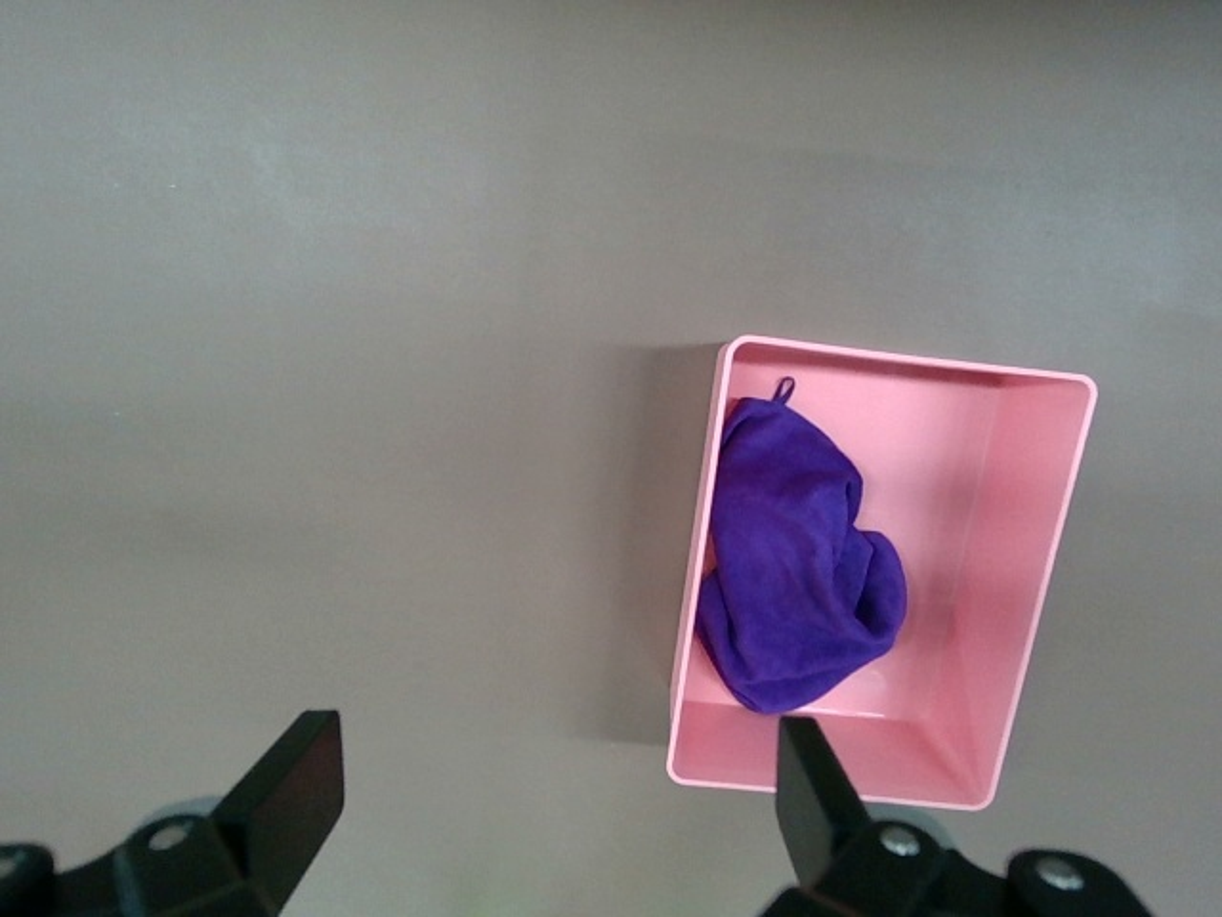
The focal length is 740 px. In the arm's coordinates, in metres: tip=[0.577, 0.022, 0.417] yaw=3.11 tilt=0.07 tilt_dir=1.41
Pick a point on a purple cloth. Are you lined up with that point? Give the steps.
Purple cloth: at (804, 597)
Spot straight below the gripper: (601, 435)
Offset right in the image ≈ 0.155 m
Offset up in the image ≈ -0.121 m
Image right, in the arm's axes = (cos(yaw), sin(yaw)) = (cos(3.11), sin(3.11)) = (-1.000, 0.032)
Image up, in the arm's axes = (-sin(yaw), cos(yaw)) = (-0.032, -1.000)
Move = offset right · image right + offset up · image up = 0.155 · (-1.000, 0.032) + (-0.121) · (-0.032, -1.000) = (-0.151, 0.126) m
New position = tip + move = (0.577, 0.022) + (-0.151, 0.126) = (0.426, 0.148) m
Distance to move = √((-0.151)² + 0.126²) = 0.197 m
Lined up (within 0.02 m)? 0.197 ≥ 0.02, so no
